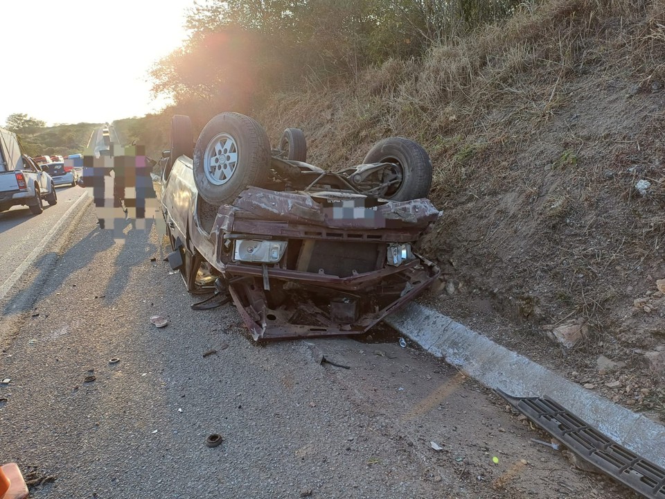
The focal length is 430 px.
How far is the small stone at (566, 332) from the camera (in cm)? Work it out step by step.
Endpoints: (556, 342), (583, 322)
Actual size: about 26.4 cm
Size in the image = sqrt((583 - 556)^2 + (342 - 322)^2) = 34 px
Distance from the camera = focal length * actual size / size in the image = 430 * 26.4 / 34 = 333.9 cm
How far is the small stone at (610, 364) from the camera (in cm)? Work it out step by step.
Endpoints: (597, 358), (625, 366)
Actual size: about 20.8 cm
Size in the image = sqrt((625 - 597)^2 + (366 - 358)^2) = 29 px
Distance from the camera = focal length * actual size / size in the image = 430 * 20.8 / 29 = 308.4 cm
